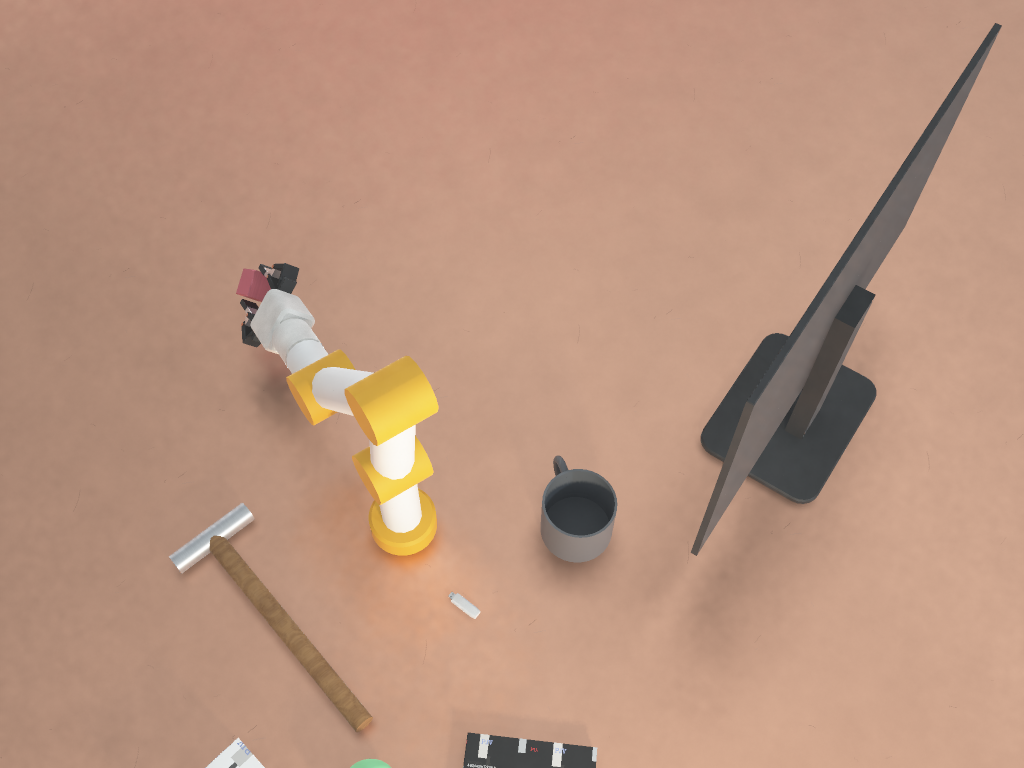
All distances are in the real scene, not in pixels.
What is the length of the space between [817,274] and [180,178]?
0.963 meters

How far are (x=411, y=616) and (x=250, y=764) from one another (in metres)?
0.258

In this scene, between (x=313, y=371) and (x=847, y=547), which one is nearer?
(x=313, y=371)

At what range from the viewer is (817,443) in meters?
1.523

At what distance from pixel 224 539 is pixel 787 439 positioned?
29.02 inches

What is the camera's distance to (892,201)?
119.9 centimetres

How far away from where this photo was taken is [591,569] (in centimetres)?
144.3

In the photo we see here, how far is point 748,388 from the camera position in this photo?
156.4 centimetres

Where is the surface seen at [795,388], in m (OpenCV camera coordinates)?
(0.331, 0.005, 1.348)

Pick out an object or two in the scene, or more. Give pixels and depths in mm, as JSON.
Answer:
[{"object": "plug", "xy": [464, 605], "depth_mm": 1410}, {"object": "mug", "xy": [577, 513], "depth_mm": 1477}]

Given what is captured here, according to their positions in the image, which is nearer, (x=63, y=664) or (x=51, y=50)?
(x=63, y=664)

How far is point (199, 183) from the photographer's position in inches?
68.96

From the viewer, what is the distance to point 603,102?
1839 mm

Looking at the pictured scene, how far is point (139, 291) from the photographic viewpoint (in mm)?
1651

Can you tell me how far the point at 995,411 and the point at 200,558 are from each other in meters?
1.063

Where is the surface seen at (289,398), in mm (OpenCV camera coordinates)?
(-301, 20, 1564)

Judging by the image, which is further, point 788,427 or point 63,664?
point 788,427

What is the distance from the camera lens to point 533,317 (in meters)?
1.632
